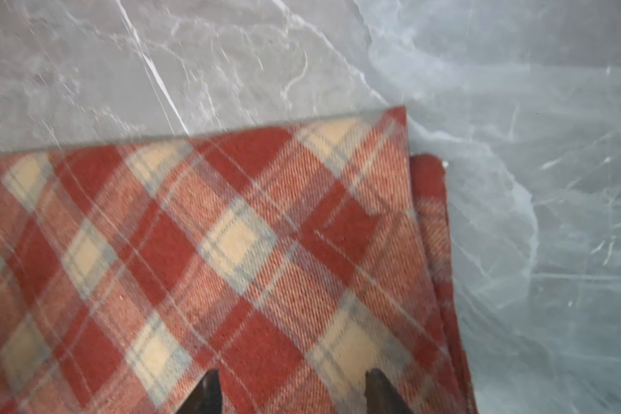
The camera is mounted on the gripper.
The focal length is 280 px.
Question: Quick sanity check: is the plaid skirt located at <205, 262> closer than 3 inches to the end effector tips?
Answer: No.

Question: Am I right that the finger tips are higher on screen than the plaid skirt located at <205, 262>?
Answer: No.

